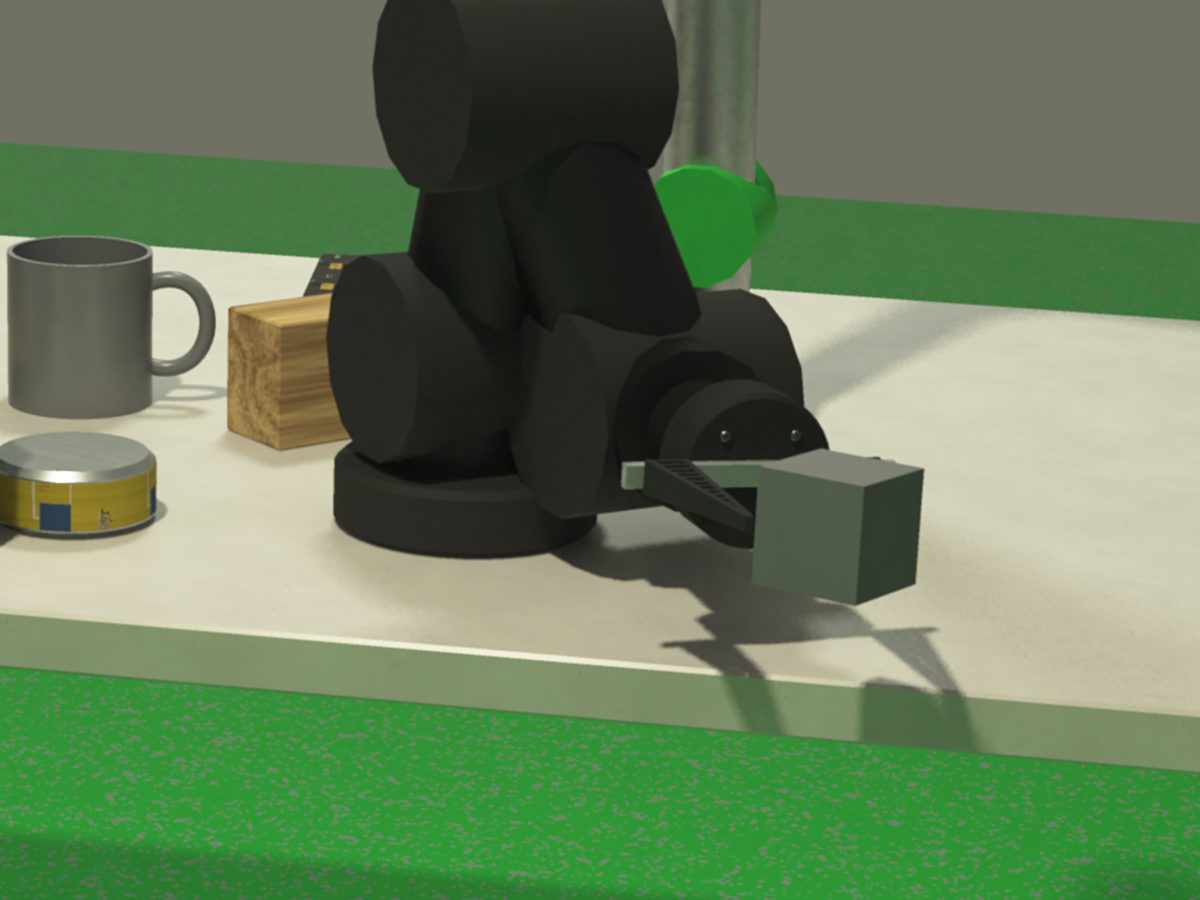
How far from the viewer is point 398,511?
5.316ft

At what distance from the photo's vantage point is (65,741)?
3.225 metres

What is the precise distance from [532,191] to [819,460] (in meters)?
0.251

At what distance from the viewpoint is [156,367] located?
1878mm

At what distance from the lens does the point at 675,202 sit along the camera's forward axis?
178.8 centimetres

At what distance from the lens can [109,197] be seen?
5.878 meters

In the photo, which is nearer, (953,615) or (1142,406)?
(953,615)

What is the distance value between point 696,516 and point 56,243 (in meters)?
0.578

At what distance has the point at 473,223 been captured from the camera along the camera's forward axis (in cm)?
158.1

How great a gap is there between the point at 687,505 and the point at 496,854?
5.305ft

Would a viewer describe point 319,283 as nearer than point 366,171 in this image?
Yes

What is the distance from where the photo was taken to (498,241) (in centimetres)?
158.4

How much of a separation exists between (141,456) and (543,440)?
21.1 cm

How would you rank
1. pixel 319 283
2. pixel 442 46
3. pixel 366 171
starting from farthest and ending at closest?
pixel 366 171
pixel 319 283
pixel 442 46

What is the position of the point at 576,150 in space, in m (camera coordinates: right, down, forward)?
(-0.011, -0.144, 1.553)

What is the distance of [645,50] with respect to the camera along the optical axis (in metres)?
1.557

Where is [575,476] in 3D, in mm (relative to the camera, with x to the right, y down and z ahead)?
(-12, 13, 1582)

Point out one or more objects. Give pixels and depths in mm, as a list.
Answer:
- block (837,526): 1349 mm
- mug (90,326): 1834 mm
